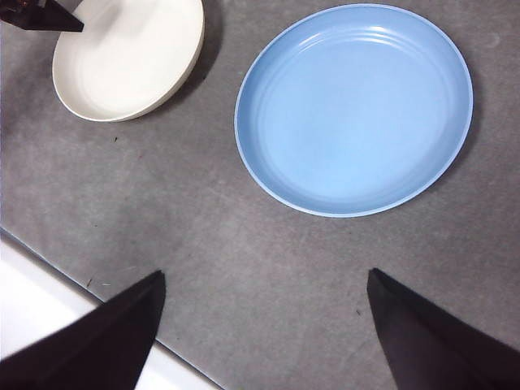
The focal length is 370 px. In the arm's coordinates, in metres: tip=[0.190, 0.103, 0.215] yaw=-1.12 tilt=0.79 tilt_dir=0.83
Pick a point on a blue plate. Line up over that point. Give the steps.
Blue plate: pixel (354, 105)
Spot straight below the gripper: (348, 308)
Error right in the image ≈ 0.018 m
Error up in the image ≈ 0.178 m
Image right, in the arm's axes = (cos(yaw), sin(yaw)) = (cos(-1.12), sin(-1.12)) = (0.436, -0.900)
Image up, in the arm's axes = (-sin(yaw), cos(yaw)) = (0.900, 0.436)
Move = error right * image right + error up * image up = 0.018 * (0.436, -0.900) + 0.178 * (0.900, 0.436) = (0.168, 0.061) m
New position = tip + move = (0.190, 0.103) + (0.168, 0.061) = (0.358, 0.164) m
Distance to move = sqrt(0.168^2 + 0.061^2) = 0.179 m
Lined up to begin with (within 0.02 m)? 0.179 >= 0.02, so no
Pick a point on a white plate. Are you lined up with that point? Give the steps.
White plate: pixel (116, 69)
Spot straight below the gripper: (348, 308)
Error right in the image ≈ -0.247 m
Error up in the image ≈ 0.268 m
Image right, in the arm's axes = (cos(yaw), sin(yaw)) = (cos(-1.12), sin(-1.12)) = (0.436, -0.900)
Image up, in the arm's axes = (-sin(yaw), cos(yaw)) = (0.900, 0.436)
Move = error right * image right + error up * image up = -0.247 * (0.436, -0.900) + 0.268 * (0.900, 0.436) = (0.134, 0.339) m
New position = tip + move = (0.190, 0.103) + (0.134, 0.339) = (0.324, 0.442) m
Distance to move = sqrt(0.134^2 + 0.339^2) = 0.365 m
Lined up (within 0.02 m)? 0.365 >= 0.02, so no
